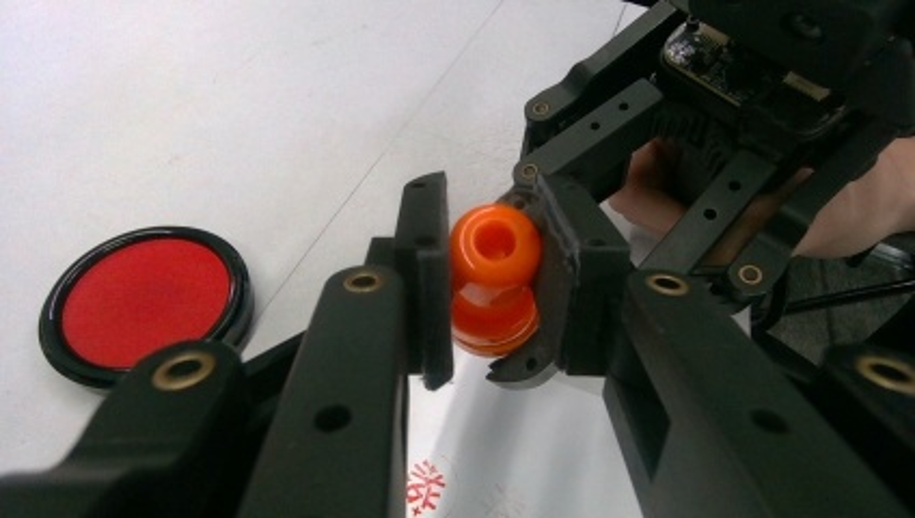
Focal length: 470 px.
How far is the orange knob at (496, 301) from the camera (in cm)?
10.7
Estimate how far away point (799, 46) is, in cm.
10.4
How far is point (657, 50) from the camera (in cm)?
14.5
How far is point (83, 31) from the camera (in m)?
0.28
